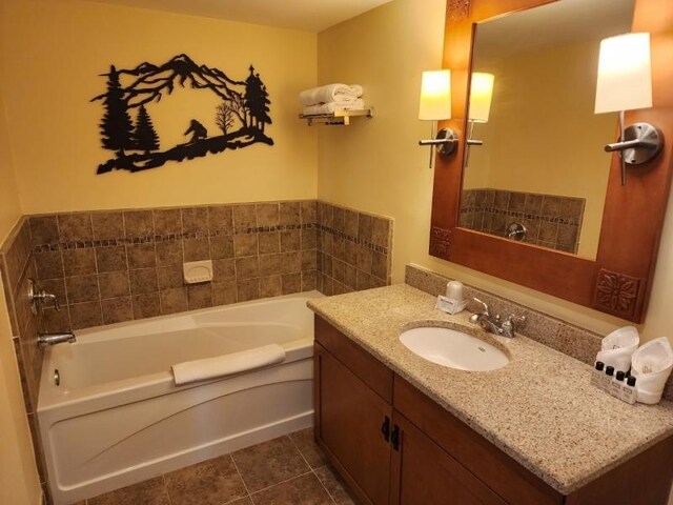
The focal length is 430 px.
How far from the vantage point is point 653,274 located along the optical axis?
4.17 feet

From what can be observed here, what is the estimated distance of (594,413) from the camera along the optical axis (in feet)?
3.83

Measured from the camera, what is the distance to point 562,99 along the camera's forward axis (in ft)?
4.81

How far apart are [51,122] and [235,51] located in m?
1.10

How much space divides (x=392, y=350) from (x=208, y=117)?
6.19 ft

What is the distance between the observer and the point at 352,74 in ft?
8.39

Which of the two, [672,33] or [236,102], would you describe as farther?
[236,102]

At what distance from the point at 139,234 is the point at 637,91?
2.47m

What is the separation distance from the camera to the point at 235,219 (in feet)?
9.34

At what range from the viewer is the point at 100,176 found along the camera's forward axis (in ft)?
8.03

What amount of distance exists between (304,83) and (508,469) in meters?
2.56

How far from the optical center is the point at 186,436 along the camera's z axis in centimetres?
215

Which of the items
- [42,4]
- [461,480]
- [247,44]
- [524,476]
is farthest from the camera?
[247,44]

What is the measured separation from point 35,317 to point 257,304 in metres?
1.27

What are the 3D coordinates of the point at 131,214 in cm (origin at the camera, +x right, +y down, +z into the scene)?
(-120, -23, 254)

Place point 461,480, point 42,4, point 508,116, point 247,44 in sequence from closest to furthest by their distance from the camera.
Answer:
point 461,480 < point 508,116 < point 42,4 < point 247,44

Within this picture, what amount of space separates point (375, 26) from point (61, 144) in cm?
180

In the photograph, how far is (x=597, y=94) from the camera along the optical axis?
4.17 feet

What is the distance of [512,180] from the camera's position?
1664mm

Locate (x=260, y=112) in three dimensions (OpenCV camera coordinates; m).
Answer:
(-0.49, -0.91, 2.79)

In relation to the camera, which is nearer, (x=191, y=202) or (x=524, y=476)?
(x=524, y=476)

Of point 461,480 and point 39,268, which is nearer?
point 461,480

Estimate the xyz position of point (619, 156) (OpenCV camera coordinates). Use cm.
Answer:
(85, -29, 129)
